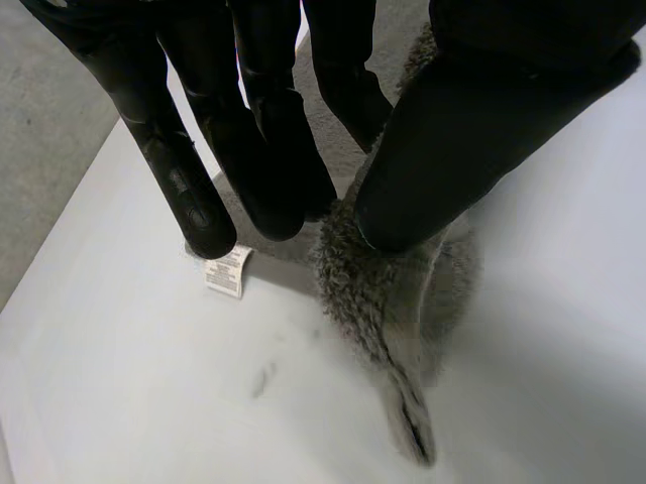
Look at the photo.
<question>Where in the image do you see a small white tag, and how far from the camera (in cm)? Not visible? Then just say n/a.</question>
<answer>(227, 270), 33.3 centimeters</answer>
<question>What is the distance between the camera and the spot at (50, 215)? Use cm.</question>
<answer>64.8</answer>
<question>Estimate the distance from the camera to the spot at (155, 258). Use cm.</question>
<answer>41.2</answer>
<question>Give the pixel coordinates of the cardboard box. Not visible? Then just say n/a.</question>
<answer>n/a</answer>
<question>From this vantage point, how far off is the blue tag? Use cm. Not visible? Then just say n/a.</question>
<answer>n/a</answer>
